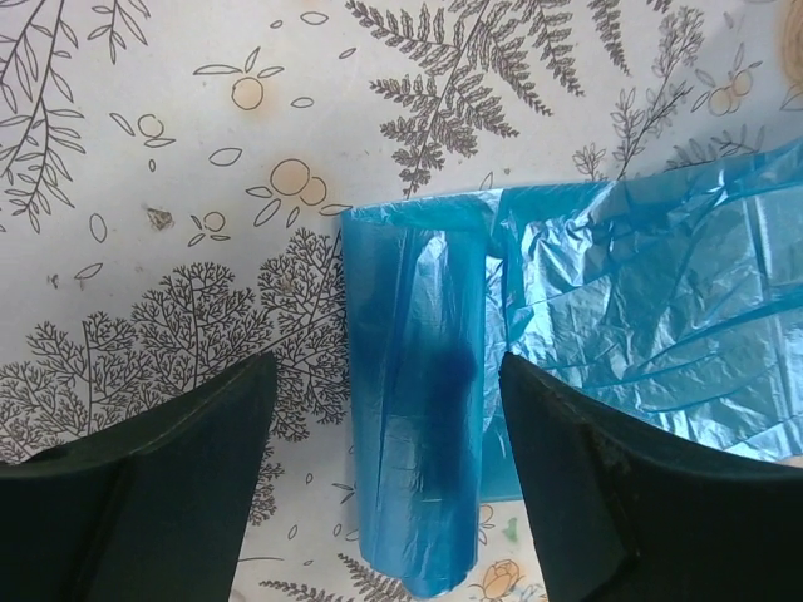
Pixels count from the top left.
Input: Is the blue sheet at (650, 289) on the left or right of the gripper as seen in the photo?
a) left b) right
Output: b)
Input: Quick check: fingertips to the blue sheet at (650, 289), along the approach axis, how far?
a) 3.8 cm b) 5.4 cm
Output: a)
